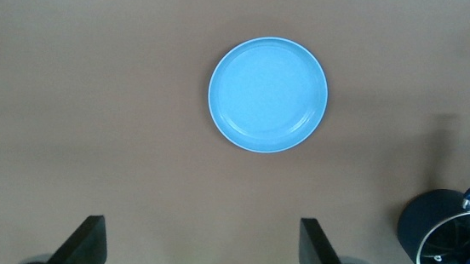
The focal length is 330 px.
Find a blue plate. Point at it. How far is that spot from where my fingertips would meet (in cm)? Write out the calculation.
Where the fingertips would meet: at (206, 226), depth ≈ 16.4 cm
Blue plate: at (268, 88), depth ≈ 56.7 cm
Forward = object depth - fingertip depth = 56.7 - 16.4 = 40.3 cm
Right of the fingertips ≈ 8.1 cm
Down from the fingertips ≈ -9.1 cm
Distance = √(forward² + right² + down²) = √(40.3² + 8.1² + (-9.1)²) = 42.1 cm
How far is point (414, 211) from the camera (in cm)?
60.8
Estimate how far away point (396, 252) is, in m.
0.66
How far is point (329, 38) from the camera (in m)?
0.55
